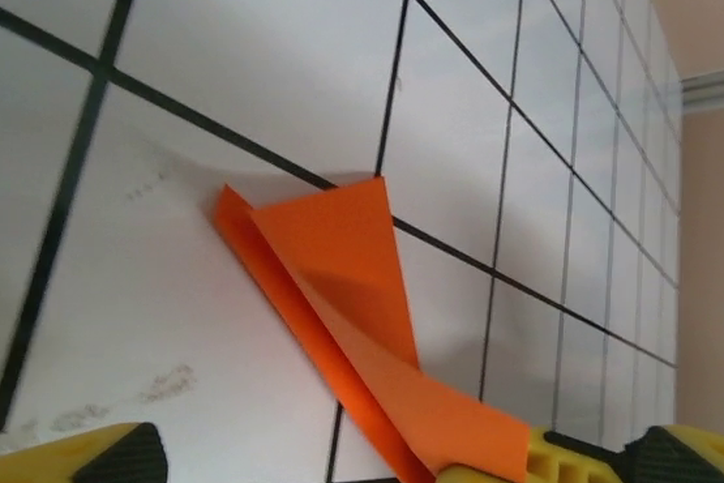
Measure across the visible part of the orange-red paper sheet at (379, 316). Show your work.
Actual size ≈ 11.2 cm
Edges: (296, 199), (490, 473)
Size in pixels = √((490 - 296)² + (473 - 199)²) = 336 px
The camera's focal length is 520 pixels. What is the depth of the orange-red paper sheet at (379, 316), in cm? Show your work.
Depth = focal length · actual size / size in pixels = 520 · 11.2 / 336 = 17.3 cm
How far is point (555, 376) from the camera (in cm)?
33.3
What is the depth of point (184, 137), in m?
0.137
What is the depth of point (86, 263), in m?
0.117
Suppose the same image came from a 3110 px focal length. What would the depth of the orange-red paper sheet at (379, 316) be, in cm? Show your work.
Depth = focal length · actual size / size in pixels = 3110 · 11.2 / 336 = 103.7 cm
